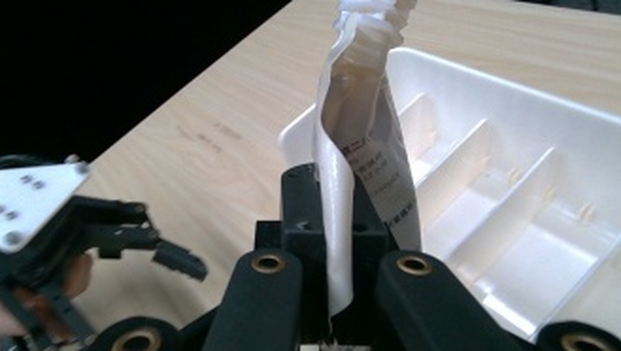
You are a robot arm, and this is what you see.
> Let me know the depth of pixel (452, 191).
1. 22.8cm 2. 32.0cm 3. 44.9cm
2
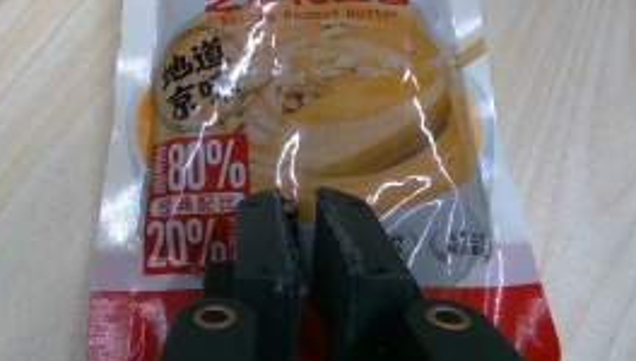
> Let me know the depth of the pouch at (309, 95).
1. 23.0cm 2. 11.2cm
2
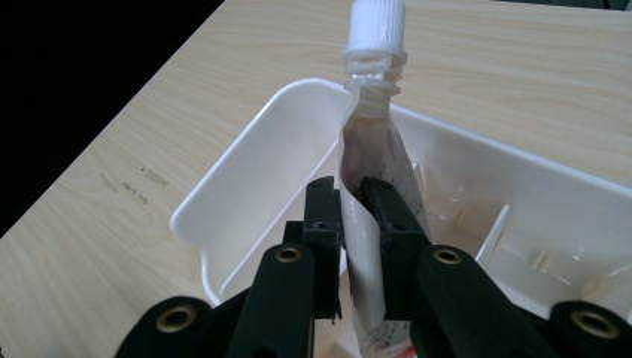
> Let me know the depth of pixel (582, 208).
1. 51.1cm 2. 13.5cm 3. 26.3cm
2
